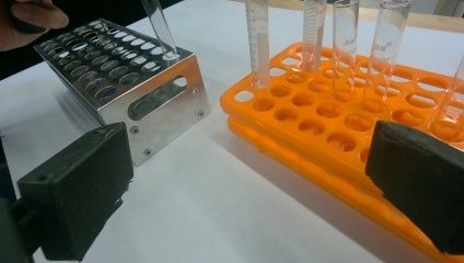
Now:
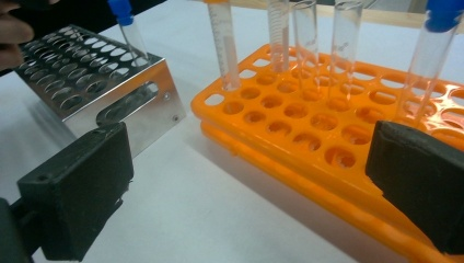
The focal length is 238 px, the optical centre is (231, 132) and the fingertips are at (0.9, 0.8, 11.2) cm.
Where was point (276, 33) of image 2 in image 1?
[309, 32]
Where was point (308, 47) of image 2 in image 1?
[345, 46]
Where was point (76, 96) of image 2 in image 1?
[109, 87]
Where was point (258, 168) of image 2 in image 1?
[286, 165]
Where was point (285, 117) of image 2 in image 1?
[317, 116]
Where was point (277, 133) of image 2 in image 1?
[309, 131]
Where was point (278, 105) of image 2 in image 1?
[310, 104]
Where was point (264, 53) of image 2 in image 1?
[293, 51]
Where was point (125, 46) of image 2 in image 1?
[154, 40]
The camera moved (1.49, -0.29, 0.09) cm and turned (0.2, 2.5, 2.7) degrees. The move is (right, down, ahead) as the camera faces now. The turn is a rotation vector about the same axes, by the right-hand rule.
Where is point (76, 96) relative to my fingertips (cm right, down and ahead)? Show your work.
Match in image 1: (109, 87)
Lens distortion: small
Corrected for the turn = (109, 87) rotated by (-0.2, -2.5, -2.7) degrees = (94, 93)
Disparity in x = 94 - 76 = 18 px
Pixels from centre = 94 - 231 = -137 px
Depth = (focal length * move right - pixels from centre * move ahead) / disparity = (238 * 1.49 - (-137) * 0.09) / 18 = (354.62 - (-12.33)) / 18 = 366.95 / 18 = 20.4 cm
Right of the camera = (x - centre x) * depth / focal length = (76 - 231) * 20.4 / 238 = -13.3 cm
Down from the camera = (y - centre y) * depth / focal length = (96 - 132) * 20.4 / 238 = -3.1 cm
From the fingertips = (right, down, depth) - fingertips = (-13.3, -3.1, 20.4) - (0.9, 0.8, 11.2) = (-14.2, -3.9, 9.2) cm
Between the fingers? no
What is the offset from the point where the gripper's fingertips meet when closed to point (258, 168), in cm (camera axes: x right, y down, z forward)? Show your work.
Match in image 1: (286, 165)
Lens distortion: small
Corrected for the turn = (286, 165) rotated by (-0.2, -2.5, -2.7) degrees = (277, 163)
Disparity in x = 277 - 258 = 19 px
Pixels from centre = 277 - 231 = 46 px
Depth = (focal length * move right - pixels from centre * move ahead) / disparity = (238 * 1.49 - 46 * 0.09) / 19 = (354.62 - 4.14) / 19 = 350.48 / 19 = 18.4 cm
Right of the camera = (x - centre x) * depth / focal length = (258 - 231) * 18.4 / 238 = 2.1 cm
Down from the camera = (y - centre y) * depth / focal length = (168 - 132) * 18.4 / 238 = 2.8 cm
From the fingertips = (right, down, depth) - fingertips = (2.1, 2.8, 18.4) - (0.9, 0.8, 11.2) = (1.2, 2.0, 7.2) cm
Between the fingers? no
